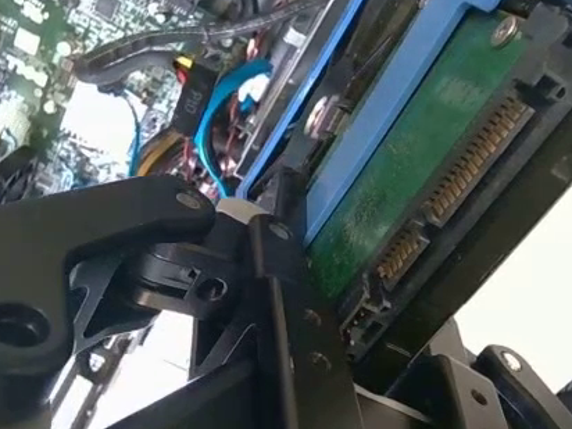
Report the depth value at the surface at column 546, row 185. ~9.2 cm
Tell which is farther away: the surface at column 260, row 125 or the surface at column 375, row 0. the surface at column 260, row 125
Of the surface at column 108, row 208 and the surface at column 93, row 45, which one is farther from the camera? the surface at column 93, row 45
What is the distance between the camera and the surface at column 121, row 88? ~36.1 cm
